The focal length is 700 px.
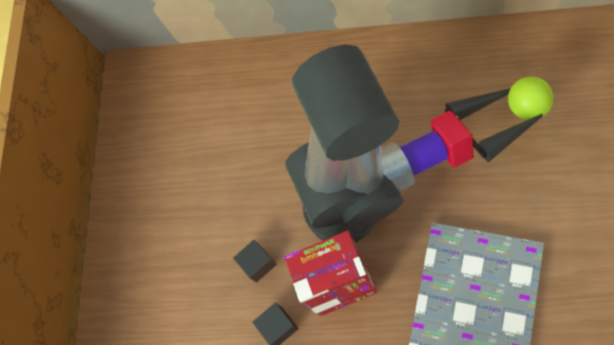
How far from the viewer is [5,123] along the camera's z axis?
103.8cm

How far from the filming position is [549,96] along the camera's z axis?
3.372 feet

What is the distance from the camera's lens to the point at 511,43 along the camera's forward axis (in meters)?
1.184

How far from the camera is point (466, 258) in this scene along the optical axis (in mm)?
1067

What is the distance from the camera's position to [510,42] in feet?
3.889

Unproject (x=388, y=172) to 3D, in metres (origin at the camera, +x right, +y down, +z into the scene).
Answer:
(0.116, 0.000, 0.996)

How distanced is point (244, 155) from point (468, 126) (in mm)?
381

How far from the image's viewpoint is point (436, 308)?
1.052m

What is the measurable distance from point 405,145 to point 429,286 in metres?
0.219

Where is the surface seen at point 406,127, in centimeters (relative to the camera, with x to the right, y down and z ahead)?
(16.8, -7.5, 117.2)

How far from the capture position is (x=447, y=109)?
1.077 meters

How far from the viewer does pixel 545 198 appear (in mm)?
1092

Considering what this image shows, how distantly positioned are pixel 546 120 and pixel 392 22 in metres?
0.318

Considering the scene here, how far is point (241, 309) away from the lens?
112.8 cm

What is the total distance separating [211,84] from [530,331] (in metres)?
0.678

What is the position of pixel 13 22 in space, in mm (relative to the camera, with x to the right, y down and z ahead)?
(-447, -230, 1094)
